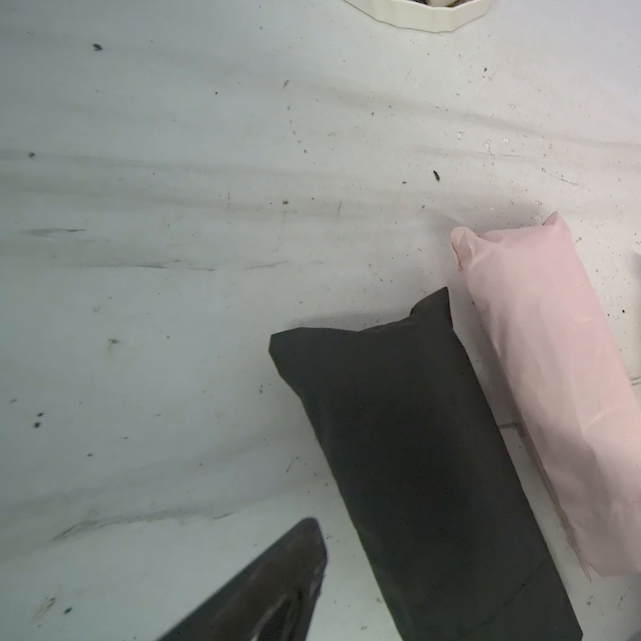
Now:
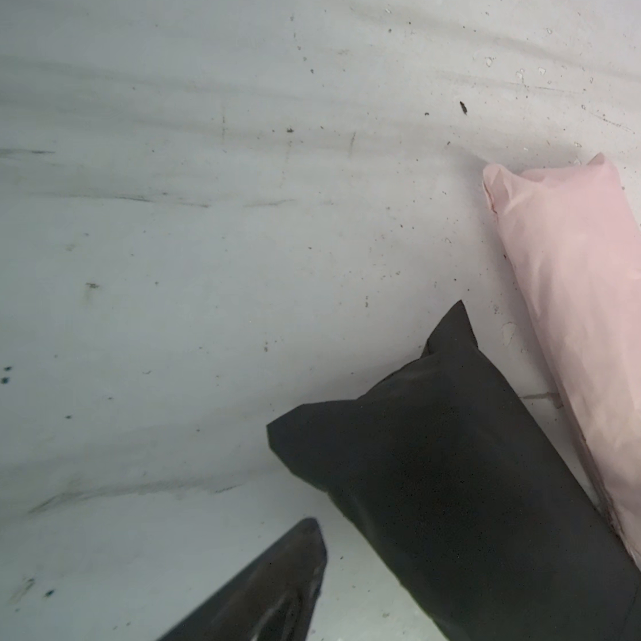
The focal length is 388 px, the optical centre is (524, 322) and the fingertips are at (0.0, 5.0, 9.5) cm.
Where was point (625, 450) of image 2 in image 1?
[576, 471]
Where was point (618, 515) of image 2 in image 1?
[572, 530]
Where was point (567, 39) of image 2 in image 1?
[529, 112]
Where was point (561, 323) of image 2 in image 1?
[518, 362]
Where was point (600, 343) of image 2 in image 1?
[552, 378]
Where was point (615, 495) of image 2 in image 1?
[569, 512]
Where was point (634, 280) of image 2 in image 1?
[582, 323]
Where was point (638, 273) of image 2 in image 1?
[585, 317]
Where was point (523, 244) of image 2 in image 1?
[485, 295]
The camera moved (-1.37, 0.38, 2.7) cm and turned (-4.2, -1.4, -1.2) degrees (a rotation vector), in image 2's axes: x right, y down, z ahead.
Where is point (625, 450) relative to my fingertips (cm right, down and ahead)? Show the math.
Match in image 1: (576, 471)
Lens distortion: small
Corrected for the turn = (576, 471) rotated by (4.2, 1.4, 1.2) degrees = (581, 441)
Disparity in x = 581 - 625 = -44 px
Pixels from centre = 581 - 524 = 57 px
Depth = (focal length * move right - pixels from centre * move ahead) / disparity = (388 * (-1.37) - 57 * 2.7) / (-44) = (-531.56 - 153.9) / (-44) = -685.46 / (-44) = 15.6 cm
Right of the camera ~ 4.1 cm
Down from the camera ~ 4.8 cm
From the fingertips = (right, down, depth) - fingertips = (4.1, 4.8, 15.6) - (0.0, 5.0, 9.5) = (4.1, -0.2, 6.1) cm
Between the fingers? no
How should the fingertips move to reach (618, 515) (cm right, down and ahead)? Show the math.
Match in image 1: (572, 530)
Lens distortion: small
Corrected for the turn = (572, 530) rotated by (4.2, 1.4, 1.2) degrees = (576, 496)
Disparity in x = 576 - 618 = -42 px
Pixels from centre = 576 - 524 = 52 px
Depth = (focal length * move right - pixels from centre * move ahead) / disparity = (388 * (-1.37) - 52 * 2.7) / (-42) = (-531.56 - 140.4) / (-42) = -671.96 / (-42) = 16.0 cm
Right of the camera ~ 3.9 cm
Down from the camera ~ 7.5 cm
From the fingertips = (right, down, depth) - fingertips = (3.9, 7.5, 16.0) - (0.0, 5.0, 9.5) = (3.9, 2.5, 6.5) cm
Between the fingers? no
